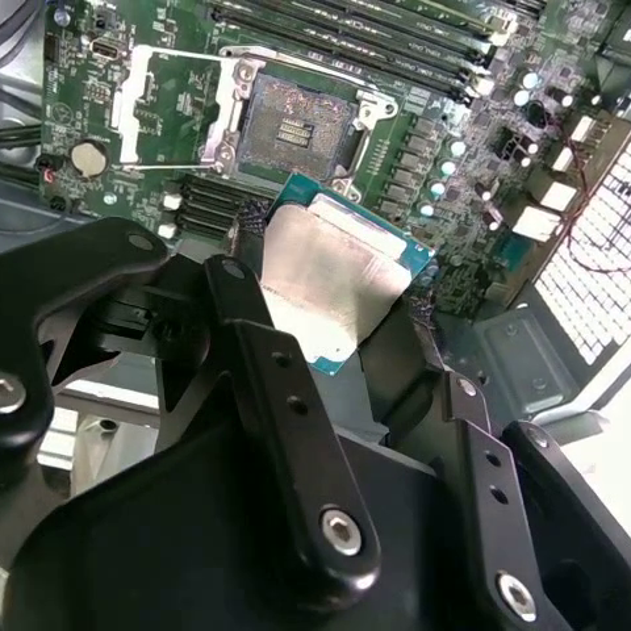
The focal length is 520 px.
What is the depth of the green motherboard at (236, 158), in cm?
30.7
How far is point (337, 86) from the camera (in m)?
0.285
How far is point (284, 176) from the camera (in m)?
0.316
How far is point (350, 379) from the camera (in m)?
0.288
